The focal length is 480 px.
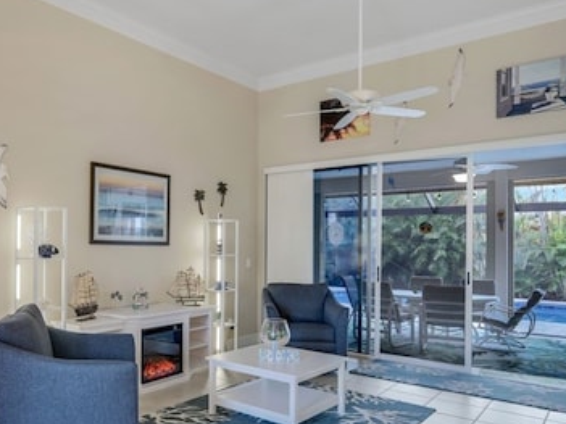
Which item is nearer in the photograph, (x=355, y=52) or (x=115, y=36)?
(x=115, y=36)

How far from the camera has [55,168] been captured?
4.23 metres

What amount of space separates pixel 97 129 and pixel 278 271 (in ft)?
10.3

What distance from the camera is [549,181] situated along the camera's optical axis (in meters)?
8.64

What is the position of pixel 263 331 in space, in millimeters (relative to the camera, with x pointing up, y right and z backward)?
(-964, -164, -3761)

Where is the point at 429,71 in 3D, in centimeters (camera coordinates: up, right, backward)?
(154, 160, -578)

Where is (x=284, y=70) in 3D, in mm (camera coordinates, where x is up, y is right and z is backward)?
(1882, -19, -6702)

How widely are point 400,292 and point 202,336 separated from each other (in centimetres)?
246

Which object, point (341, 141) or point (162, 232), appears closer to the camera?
point (162, 232)

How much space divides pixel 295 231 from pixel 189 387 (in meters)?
2.79

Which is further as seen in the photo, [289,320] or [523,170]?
[523,170]

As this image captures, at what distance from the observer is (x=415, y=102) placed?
589 cm

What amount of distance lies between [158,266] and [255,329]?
2093 mm

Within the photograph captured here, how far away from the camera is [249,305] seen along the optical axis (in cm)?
664

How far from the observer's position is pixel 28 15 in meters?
4.10

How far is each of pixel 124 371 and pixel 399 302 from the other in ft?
13.4

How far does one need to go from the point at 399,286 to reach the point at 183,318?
2.68 metres

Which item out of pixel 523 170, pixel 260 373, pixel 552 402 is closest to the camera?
pixel 260 373

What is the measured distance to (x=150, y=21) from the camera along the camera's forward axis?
5.11 m

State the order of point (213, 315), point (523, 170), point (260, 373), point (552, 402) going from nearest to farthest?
point (260, 373)
point (552, 402)
point (213, 315)
point (523, 170)

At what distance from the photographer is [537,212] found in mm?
8612

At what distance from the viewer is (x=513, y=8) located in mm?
5209

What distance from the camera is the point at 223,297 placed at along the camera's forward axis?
19.4 feet
